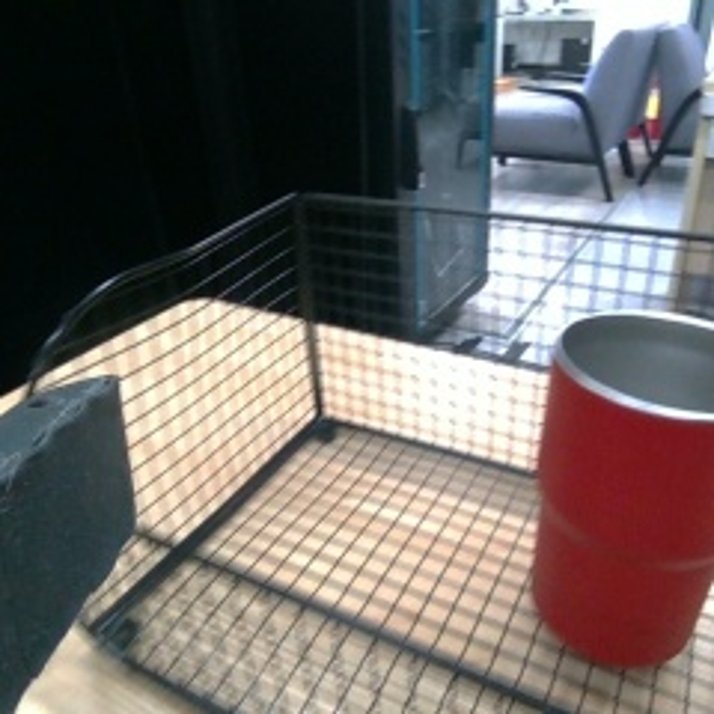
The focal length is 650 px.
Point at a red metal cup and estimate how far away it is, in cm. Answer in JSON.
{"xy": [655, 492], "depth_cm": 21.2}
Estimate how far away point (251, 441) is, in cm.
43.3
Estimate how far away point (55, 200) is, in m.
1.19
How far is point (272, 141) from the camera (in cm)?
145.8
